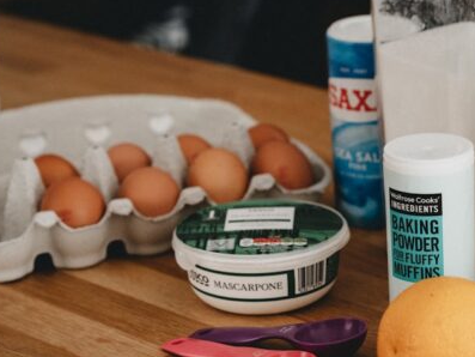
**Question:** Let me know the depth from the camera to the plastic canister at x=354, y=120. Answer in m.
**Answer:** about 1.395 m

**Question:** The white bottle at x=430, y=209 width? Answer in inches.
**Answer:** about 2.2 in

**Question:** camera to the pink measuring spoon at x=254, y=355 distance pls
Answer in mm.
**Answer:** about 1207 mm

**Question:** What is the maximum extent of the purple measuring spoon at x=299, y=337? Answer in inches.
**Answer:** about 4.4 in

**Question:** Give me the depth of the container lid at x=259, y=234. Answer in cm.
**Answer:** about 129.2 cm

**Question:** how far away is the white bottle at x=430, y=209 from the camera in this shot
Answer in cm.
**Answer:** about 119.7 cm

